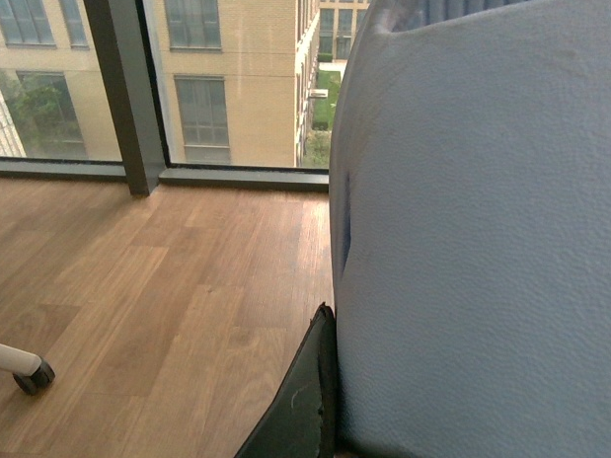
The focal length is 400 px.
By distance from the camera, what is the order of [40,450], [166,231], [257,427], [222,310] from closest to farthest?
[257,427] < [40,450] < [222,310] < [166,231]

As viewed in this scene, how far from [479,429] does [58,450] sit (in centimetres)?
70.8

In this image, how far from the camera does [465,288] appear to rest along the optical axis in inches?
2.47

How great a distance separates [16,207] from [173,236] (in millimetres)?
554

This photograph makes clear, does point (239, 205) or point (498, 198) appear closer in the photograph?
point (498, 198)

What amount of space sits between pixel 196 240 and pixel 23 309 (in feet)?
1.32

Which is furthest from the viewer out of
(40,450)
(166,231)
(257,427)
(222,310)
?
(166,231)

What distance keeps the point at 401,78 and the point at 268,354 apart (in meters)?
0.69

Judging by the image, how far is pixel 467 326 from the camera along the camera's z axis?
6.2cm

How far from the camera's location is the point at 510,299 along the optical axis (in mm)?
60

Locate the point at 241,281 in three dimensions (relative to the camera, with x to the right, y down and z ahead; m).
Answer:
(-0.145, 0.119, 0.886)

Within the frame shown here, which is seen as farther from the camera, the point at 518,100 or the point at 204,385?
the point at 204,385

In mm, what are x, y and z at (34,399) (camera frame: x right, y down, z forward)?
(-450, 282, 639)

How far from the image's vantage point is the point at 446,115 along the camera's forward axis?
67 millimetres

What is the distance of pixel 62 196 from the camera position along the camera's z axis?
1259mm

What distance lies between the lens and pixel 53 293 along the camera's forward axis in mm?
853

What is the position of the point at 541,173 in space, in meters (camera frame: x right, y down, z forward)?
(0.037, -0.009, 0.061)

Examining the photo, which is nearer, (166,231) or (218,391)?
(218,391)

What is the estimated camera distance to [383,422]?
0.07 m

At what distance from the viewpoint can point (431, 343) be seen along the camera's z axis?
0.06 m

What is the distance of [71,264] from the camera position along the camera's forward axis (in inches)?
37.16

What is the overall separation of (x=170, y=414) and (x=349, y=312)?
2.122ft
